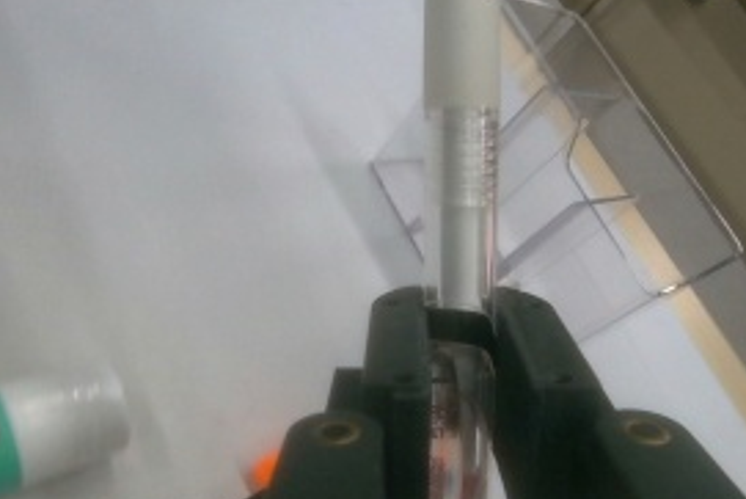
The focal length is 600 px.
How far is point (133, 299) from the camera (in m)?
0.193
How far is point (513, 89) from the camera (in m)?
0.226
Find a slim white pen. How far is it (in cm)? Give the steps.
Position in the image: (458, 246)
Opposite edges: (428, 137), (494, 137)
Size in the image = 494 - 428 = 66 px
Actual size ≈ 1.1 cm
Depth = focal length × actual size / size in the image = 600 × 1.1 / 66 = 10.0 cm
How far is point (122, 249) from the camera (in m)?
0.200
